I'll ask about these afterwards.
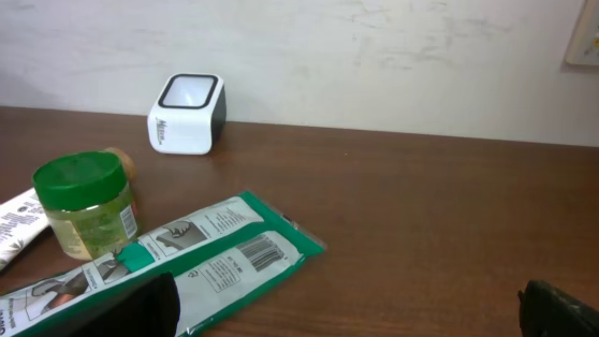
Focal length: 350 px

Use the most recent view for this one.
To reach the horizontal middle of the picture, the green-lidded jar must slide right.
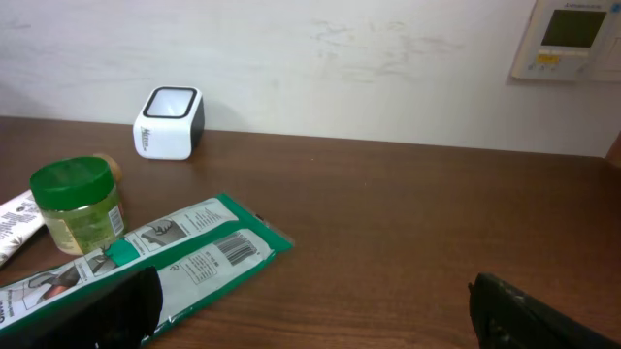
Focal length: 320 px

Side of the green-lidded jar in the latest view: left.
